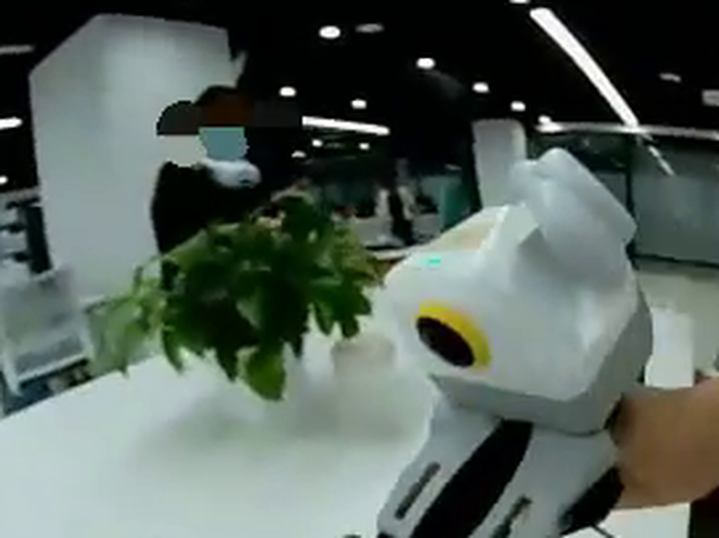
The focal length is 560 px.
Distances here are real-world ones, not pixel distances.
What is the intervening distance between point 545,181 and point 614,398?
68 mm

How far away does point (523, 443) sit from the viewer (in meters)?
0.186

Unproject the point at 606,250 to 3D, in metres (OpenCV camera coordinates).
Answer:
(0.070, -0.009, 0.152)

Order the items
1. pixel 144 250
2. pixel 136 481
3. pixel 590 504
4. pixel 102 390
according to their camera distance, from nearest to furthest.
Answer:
pixel 590 504
pixel 136 481
pixel 102 390
pixel 144 250

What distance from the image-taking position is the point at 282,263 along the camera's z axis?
70.8 cm

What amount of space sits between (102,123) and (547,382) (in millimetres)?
3302

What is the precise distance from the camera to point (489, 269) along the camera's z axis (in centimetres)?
15.4

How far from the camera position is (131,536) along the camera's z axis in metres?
0.500

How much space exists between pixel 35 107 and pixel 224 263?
3.462 meters

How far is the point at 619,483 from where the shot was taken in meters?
0.154

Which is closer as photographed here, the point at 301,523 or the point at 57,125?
the point at 301,523

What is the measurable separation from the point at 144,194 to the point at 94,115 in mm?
615

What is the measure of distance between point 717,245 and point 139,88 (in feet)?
17.654

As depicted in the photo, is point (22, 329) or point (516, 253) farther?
point (22, 329)

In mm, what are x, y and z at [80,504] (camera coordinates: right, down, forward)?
(-342, 268, 574)

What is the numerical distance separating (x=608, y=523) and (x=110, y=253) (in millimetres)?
3189

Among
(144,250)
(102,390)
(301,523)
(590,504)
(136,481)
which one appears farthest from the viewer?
(144,250)

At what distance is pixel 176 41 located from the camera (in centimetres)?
323.5

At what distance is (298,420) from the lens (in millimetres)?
798

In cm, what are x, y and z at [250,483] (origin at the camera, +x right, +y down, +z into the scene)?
(-12.8, 24.8, 60.8)

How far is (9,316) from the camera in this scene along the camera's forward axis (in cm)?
230.2

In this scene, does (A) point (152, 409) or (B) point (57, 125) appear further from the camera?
(B) point (57, 125)

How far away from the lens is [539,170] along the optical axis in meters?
0.160
